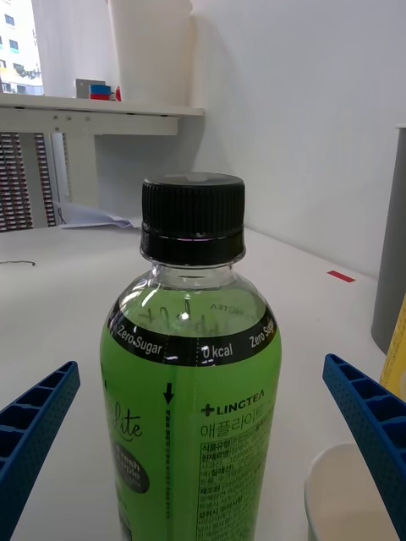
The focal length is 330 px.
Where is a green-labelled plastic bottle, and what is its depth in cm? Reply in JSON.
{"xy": [194, 398], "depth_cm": 9.0}
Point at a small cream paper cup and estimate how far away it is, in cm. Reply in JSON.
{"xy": [348, 499], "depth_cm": 14.8}
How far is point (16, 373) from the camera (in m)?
0.317
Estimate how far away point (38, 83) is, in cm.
210.0
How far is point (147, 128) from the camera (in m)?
0.875
